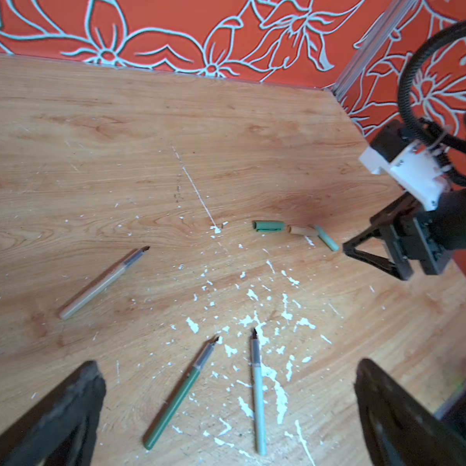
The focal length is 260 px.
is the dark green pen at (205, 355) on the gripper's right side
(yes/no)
No.
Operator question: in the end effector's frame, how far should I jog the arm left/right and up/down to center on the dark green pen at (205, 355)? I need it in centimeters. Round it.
Left: 2 cm, then down: 18 cm.
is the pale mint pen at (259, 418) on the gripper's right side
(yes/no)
Yes.
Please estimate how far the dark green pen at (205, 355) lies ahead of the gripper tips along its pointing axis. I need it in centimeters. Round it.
About 15 cm.
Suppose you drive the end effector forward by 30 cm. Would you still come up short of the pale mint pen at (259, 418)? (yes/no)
No.
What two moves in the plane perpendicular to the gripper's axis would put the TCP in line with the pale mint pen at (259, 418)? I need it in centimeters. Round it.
Right: 4 cm, then down: 23 cm.
